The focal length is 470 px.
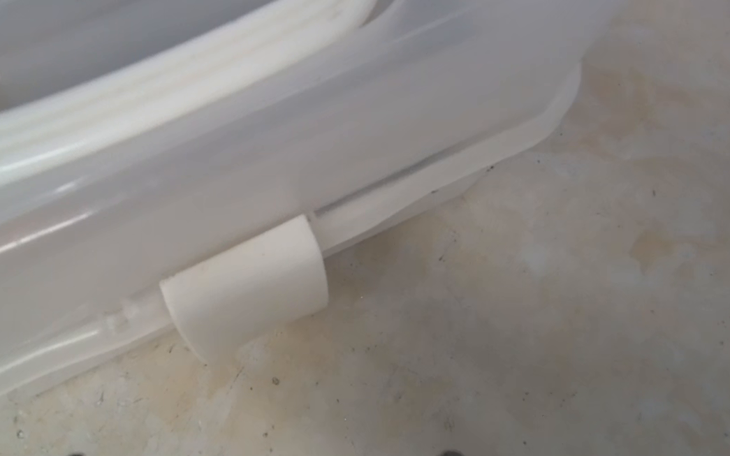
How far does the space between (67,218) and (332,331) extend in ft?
0.462

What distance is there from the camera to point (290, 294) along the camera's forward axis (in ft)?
0.465

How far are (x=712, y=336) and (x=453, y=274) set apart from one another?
107mm

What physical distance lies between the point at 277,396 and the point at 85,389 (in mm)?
84

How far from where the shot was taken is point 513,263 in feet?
0.764

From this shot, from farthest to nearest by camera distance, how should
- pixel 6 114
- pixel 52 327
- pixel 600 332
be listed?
pixel 600 332 > pixel 52 327 > pixel 6 114

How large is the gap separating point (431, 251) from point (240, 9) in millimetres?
144

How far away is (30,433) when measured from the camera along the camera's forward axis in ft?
0.601

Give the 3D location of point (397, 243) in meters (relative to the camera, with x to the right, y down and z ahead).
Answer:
(0.013, 0.006, 0.227)

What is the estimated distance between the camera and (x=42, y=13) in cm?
9.8

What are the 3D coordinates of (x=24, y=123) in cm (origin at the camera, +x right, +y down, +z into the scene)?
(-7.3, -2.1, 8.7)

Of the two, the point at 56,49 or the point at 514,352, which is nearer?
the point at 56,49

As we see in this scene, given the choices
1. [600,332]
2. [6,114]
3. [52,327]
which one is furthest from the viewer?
[600,332]

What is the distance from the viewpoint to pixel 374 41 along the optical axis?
0.346 ft

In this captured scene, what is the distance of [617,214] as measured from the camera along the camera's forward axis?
0.808 ft

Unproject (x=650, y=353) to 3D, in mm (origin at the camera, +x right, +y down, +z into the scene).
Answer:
(115, 47, 231)

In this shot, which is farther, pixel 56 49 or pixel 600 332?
pixel 600 332

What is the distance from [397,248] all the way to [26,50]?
16.7cm

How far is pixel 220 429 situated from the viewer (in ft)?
0.645

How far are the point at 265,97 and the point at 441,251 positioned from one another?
14.5 centimetres

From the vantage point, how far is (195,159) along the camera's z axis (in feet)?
0.310

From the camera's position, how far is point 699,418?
227mm

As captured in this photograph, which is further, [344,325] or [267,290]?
[344,325]
